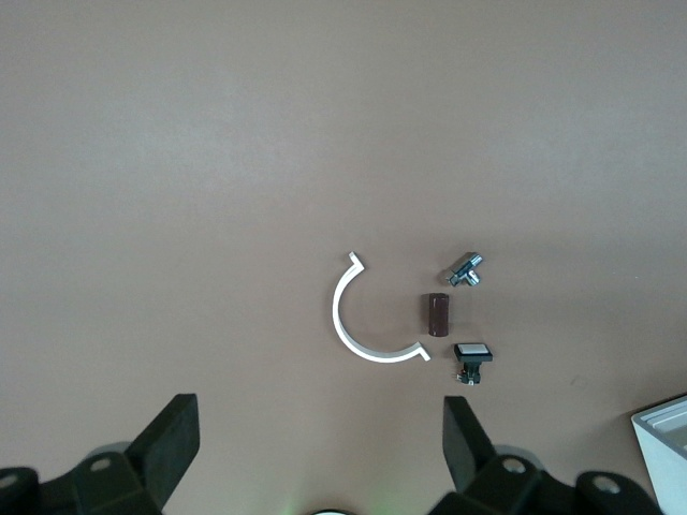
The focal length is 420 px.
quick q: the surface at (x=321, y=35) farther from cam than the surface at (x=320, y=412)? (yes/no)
no
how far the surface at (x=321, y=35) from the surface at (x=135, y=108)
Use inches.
11.0
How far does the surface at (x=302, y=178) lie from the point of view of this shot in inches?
23.6
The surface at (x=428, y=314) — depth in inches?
25.1
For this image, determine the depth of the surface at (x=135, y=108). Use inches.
22.9
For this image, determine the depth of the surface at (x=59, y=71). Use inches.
22.5
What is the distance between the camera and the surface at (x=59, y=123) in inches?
23.0
